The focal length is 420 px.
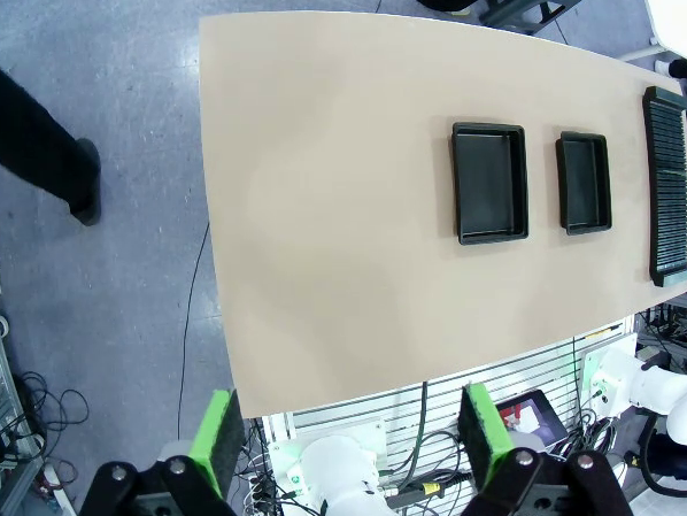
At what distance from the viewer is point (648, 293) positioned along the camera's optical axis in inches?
32.32

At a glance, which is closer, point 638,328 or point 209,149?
point 209,149

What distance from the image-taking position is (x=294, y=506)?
2.448 feet

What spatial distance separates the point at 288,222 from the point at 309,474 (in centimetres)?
47.7

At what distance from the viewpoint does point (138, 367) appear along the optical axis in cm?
136.6

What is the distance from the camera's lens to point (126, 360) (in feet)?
4.430

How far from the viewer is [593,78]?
0.698 metres

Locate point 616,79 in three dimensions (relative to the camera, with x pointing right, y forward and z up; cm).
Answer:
(60.2, 71.8, 40.0)

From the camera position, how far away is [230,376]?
146.2cm

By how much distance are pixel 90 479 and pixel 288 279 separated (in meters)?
1.551

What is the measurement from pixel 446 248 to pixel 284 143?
29.6 centimetres

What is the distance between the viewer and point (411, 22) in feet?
1.902

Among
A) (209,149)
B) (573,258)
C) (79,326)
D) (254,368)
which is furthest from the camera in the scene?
(79,326)

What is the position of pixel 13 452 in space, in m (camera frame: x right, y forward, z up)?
(-1.237, 1.059, -0.711)

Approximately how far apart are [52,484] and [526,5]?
9.133 ft

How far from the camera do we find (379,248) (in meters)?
0.610

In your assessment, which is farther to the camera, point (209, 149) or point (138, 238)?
point (138, 238)
